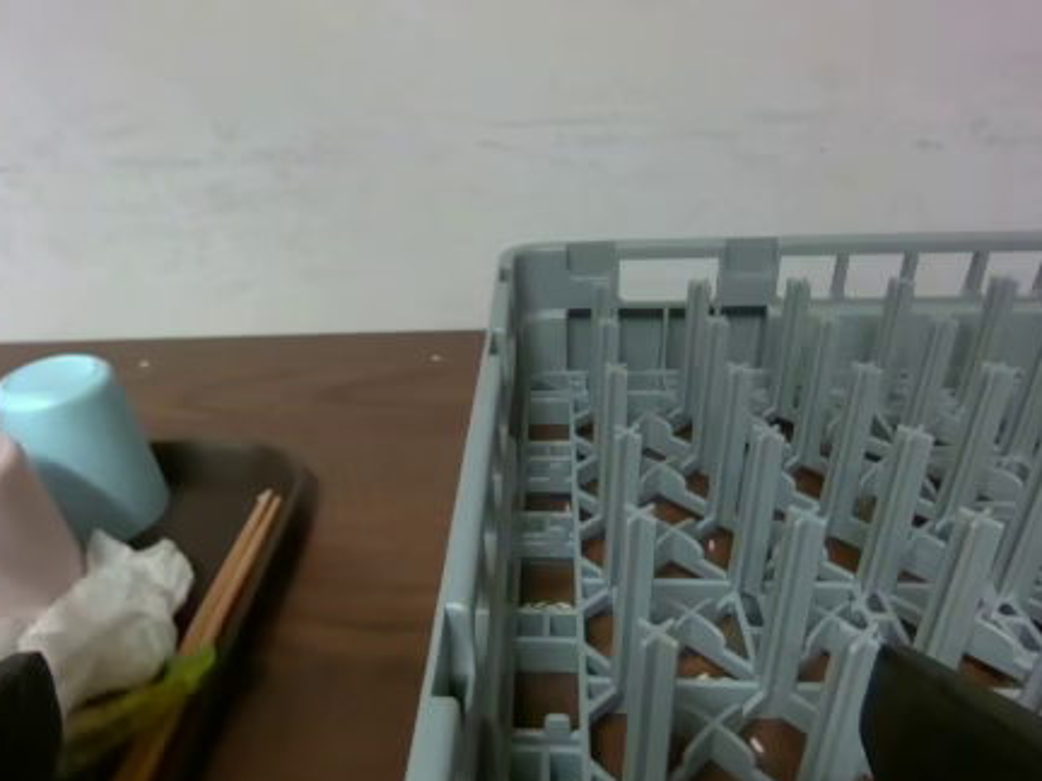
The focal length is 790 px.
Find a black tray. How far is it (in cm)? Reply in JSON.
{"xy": [218, 473], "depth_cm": 45.2}
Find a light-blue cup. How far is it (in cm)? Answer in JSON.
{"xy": [63, 410], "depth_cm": 36.5}
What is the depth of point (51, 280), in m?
0.623
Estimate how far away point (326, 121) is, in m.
0.548
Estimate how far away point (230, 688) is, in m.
0.316
